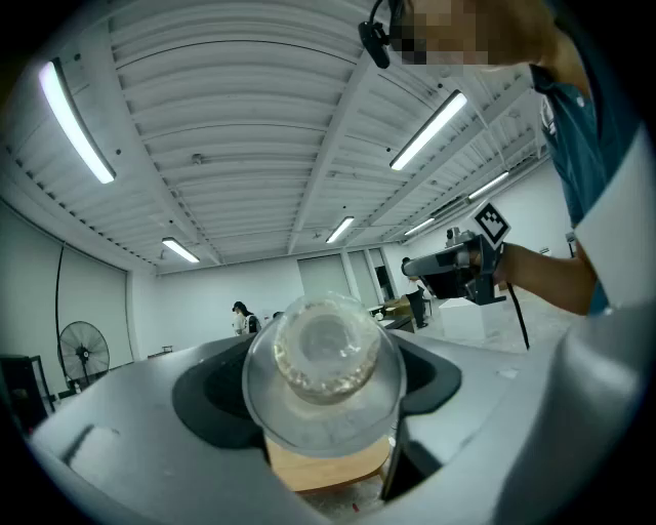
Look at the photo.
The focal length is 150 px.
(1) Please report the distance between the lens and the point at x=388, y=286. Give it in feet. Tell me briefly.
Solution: 19.3 ft, roughly.
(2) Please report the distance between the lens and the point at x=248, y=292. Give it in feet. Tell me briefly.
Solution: 13.1 ft, roughly.
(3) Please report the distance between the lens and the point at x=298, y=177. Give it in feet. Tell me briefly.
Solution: 6.6 ft, roughly.
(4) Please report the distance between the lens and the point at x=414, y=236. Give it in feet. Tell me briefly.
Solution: 19.7 ft, roughly.
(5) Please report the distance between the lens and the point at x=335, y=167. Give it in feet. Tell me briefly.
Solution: 6.7 ft, roughly.
